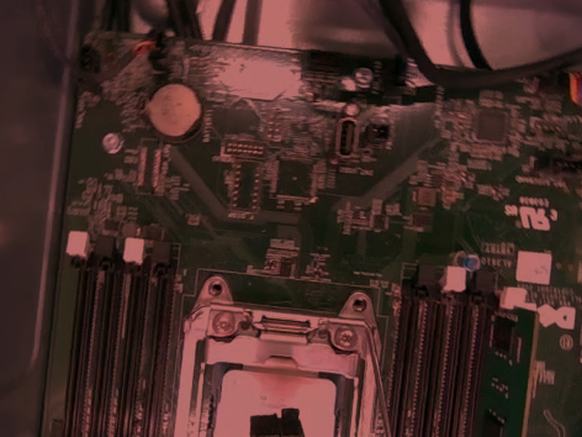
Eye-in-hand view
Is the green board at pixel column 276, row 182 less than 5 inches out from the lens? no
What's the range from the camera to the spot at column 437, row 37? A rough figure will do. 8 inches
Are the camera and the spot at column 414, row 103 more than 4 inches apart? yes
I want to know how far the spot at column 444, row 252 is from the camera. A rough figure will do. 8 inches
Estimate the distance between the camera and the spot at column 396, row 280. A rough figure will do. 8 inches
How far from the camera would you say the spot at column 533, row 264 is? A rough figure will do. 8 inches
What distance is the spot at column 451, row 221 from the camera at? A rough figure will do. 8 inches
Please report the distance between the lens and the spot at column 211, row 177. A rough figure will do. 7 inches
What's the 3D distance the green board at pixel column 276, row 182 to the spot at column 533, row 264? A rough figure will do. 4 inches
